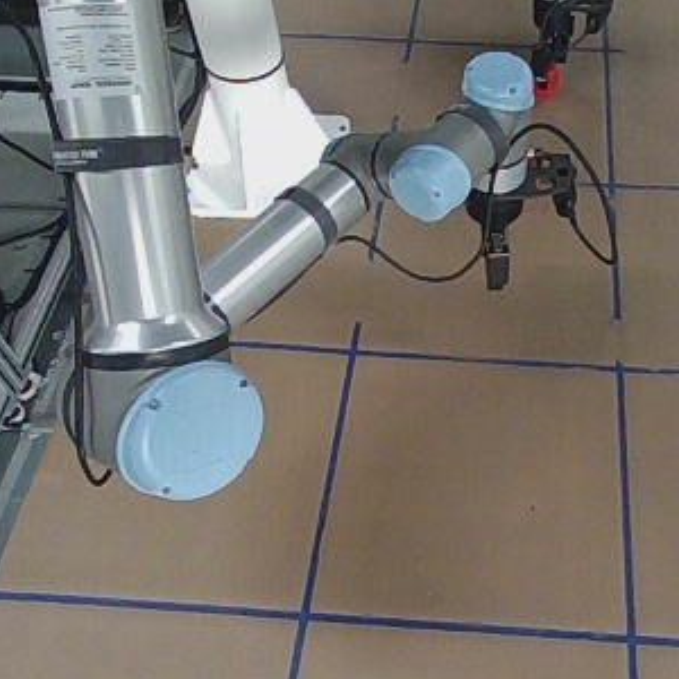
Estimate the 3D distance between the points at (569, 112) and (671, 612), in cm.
97.1
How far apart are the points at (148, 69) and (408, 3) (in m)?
1.326
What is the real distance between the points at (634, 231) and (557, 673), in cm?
74.9
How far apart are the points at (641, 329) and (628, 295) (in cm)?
7.0
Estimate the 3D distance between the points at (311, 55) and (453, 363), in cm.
83.2
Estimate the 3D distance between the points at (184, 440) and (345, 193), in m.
0.376
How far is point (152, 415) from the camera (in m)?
0.625
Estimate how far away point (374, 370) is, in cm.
123.5
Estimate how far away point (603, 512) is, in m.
1.101
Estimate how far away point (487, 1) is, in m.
1.791
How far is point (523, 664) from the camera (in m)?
0.991
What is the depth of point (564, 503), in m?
1.112
